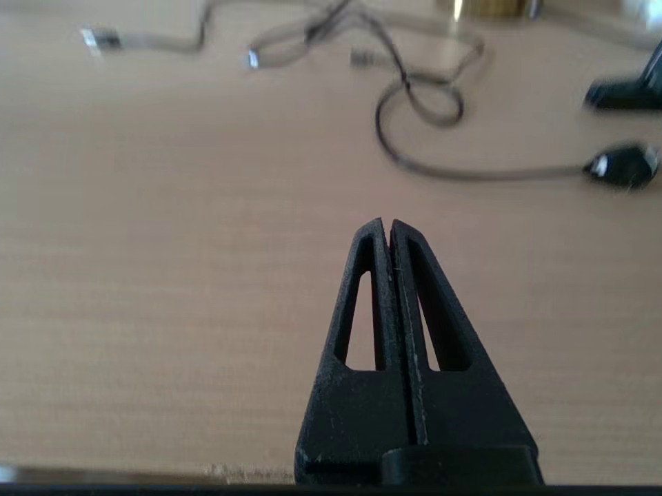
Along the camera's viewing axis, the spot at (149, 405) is 208 millimetres out.
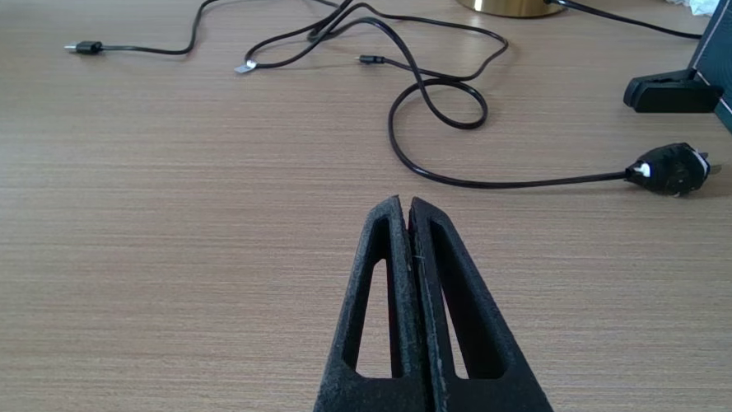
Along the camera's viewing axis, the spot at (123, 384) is 228 millimetres out.
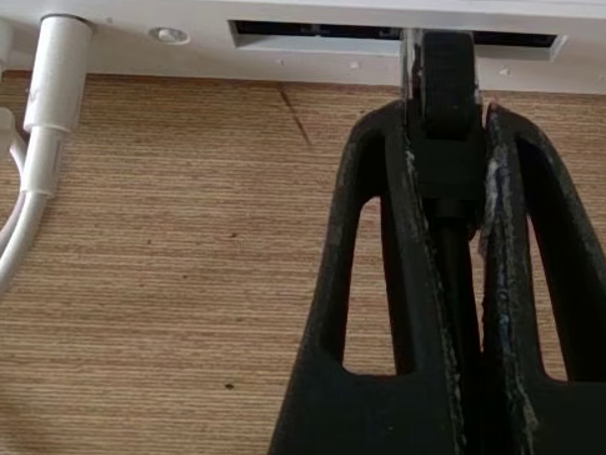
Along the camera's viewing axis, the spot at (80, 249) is 149 millimetres out.
